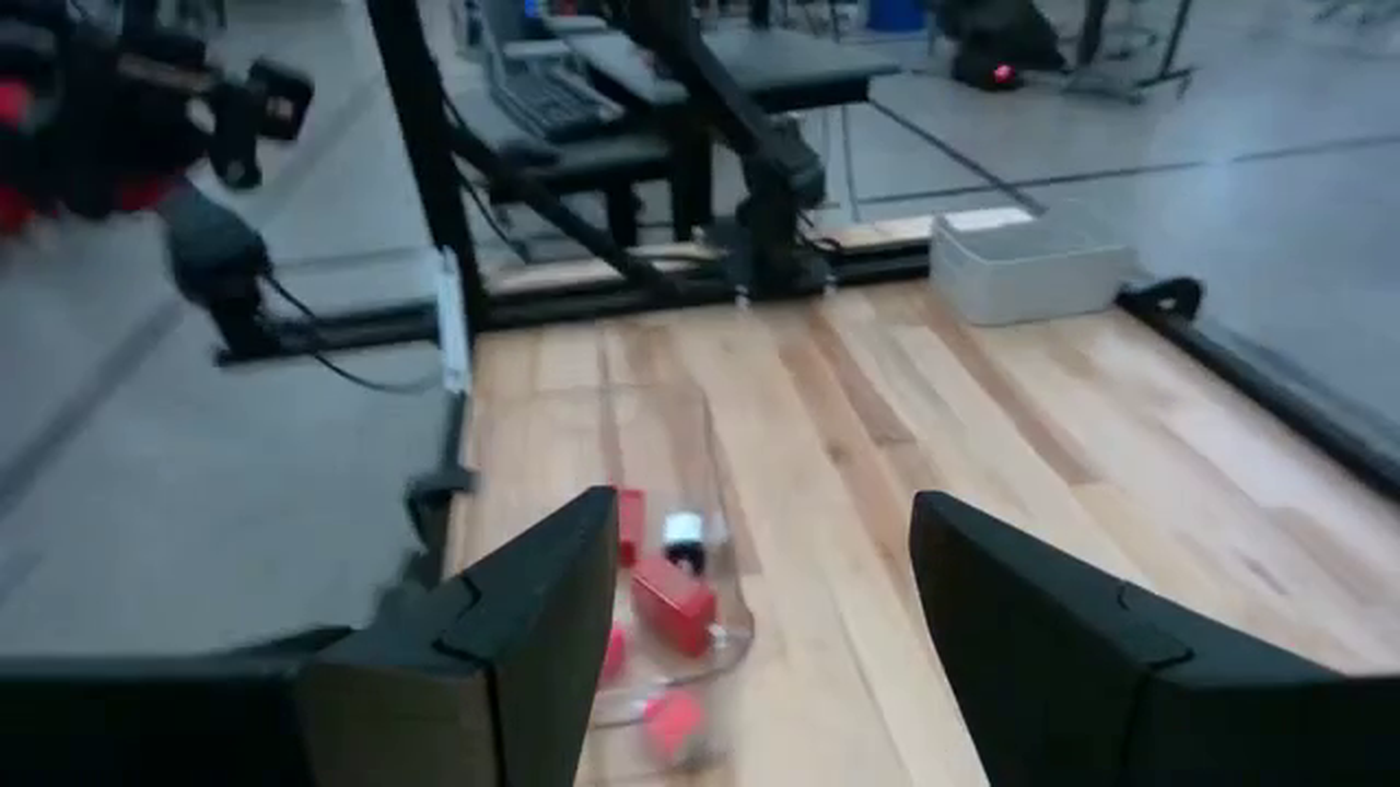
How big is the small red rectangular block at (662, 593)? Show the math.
Physical span ≈ 6.0 cm
Edges: (635, 571), (708, 630)
Apparent span = √((708 - 635)² + (630 - 571)²) = 94 px
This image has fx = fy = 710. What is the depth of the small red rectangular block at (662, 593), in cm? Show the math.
Depth = focal length × physical span / apparent span = 710 × 6.0 / 94 = 45.3 cm
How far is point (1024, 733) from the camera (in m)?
0.076
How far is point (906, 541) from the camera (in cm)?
53.7
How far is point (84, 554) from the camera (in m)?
1.759
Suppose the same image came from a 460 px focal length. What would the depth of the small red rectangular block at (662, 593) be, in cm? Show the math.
Depth = focal length × physical span / apparent span = 460 × 6.0 / 94 = 29.4 cm
